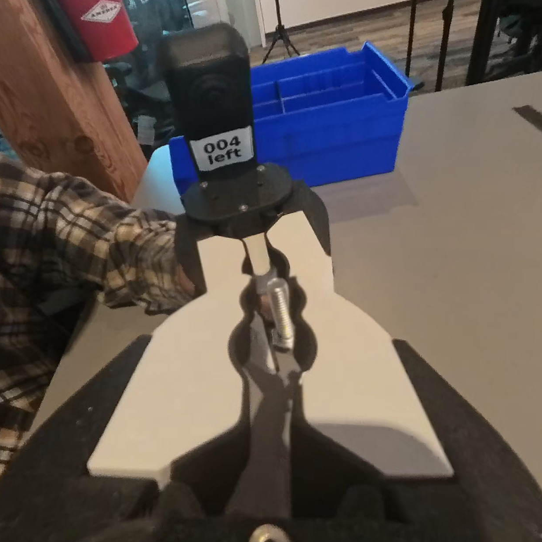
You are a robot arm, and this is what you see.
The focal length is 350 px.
shallower of point (475, 19) and point (320, 132): point (320, 132)
farther target (point (13, 285), point (107, 13)): point (107, 13)
nearer item, point (429, 32) vs point (152, 166): point (152, 166)
point (152, 166) / point (320, 132) distance: 13.0 inches
point (335, 252) depth value: 15.3 inches
dist point (335, 252) to point (13, 285): 14.0 inches
